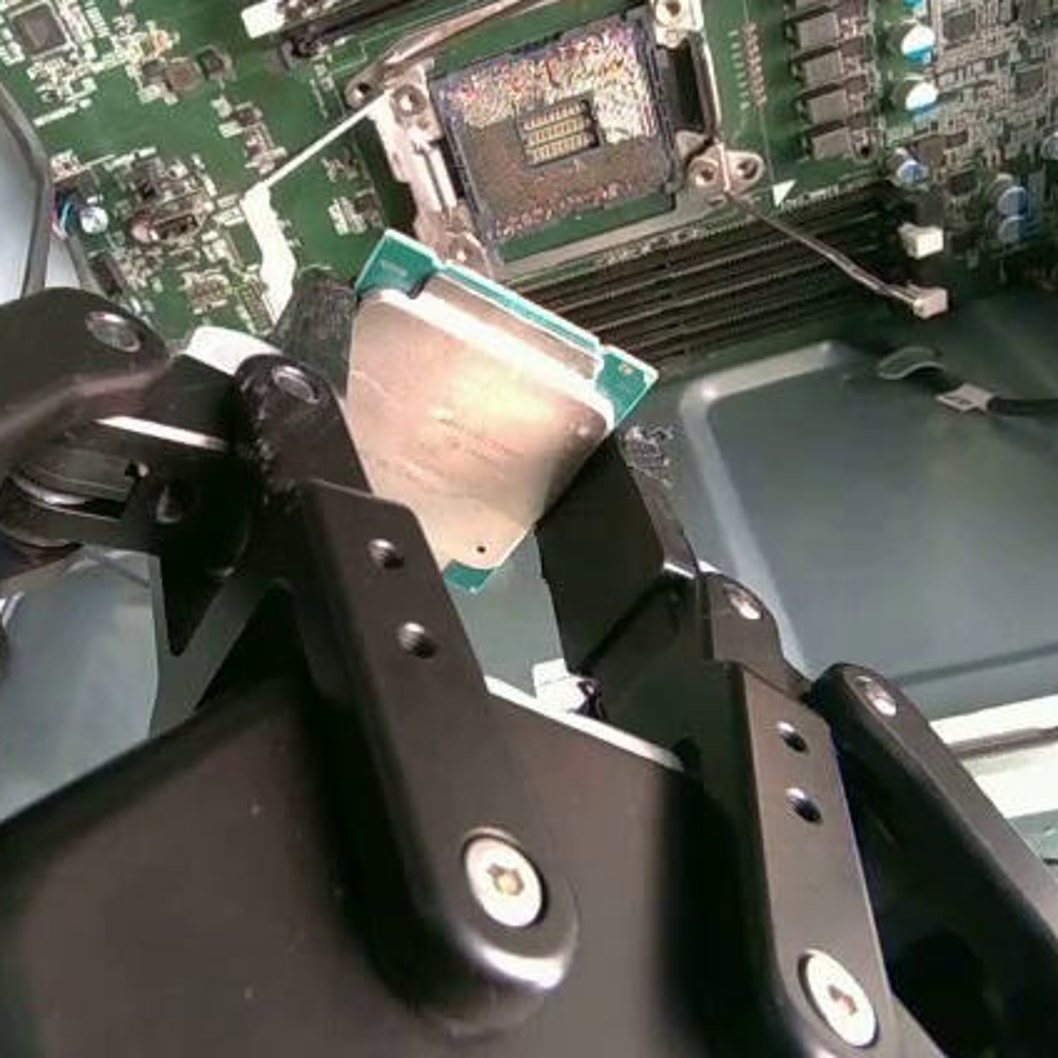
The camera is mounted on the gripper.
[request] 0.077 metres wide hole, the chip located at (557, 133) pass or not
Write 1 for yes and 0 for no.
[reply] 1
